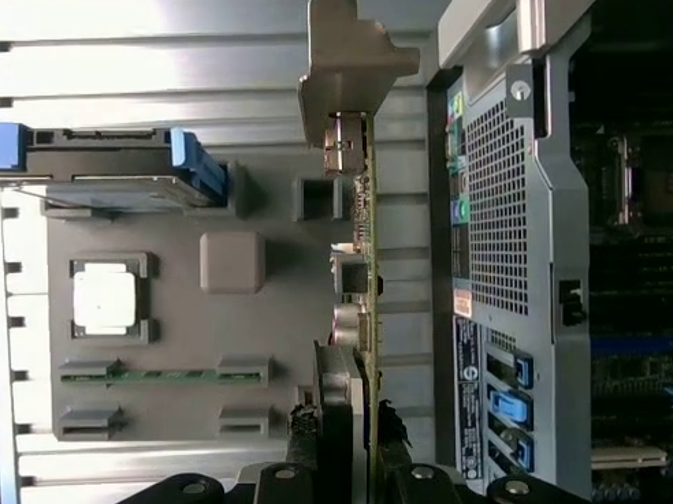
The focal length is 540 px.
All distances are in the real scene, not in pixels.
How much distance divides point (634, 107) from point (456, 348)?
214 mm

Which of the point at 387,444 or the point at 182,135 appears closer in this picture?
the point at 387,444

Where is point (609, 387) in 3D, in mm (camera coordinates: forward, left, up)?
(392, -198, -99)

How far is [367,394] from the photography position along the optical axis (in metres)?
0.139

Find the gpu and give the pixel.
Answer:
(361, 280)

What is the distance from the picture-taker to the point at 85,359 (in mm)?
378

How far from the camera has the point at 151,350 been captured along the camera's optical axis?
0.383 meters

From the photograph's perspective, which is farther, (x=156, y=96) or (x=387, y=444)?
(x=156, y=96)

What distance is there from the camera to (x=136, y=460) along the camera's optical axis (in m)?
0.389

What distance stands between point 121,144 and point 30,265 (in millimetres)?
204

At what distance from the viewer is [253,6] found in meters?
0.394

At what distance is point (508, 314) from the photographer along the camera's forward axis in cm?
28.6

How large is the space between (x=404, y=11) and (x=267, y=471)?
14.66 inches

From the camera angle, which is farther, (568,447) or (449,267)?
(449,267)

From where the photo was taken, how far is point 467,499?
0.102 metres

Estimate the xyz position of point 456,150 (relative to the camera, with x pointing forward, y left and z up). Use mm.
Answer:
(366, -80, 68)

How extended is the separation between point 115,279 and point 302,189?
144mm

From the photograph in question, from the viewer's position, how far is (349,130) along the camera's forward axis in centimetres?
14.0
